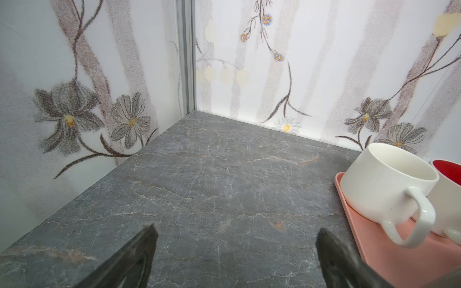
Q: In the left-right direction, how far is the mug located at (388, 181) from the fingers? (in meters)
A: right: 0.201
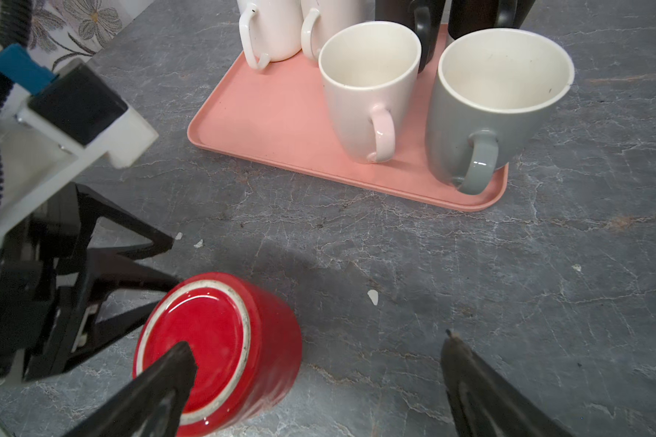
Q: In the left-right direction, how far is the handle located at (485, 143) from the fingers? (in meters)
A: right: 0.111
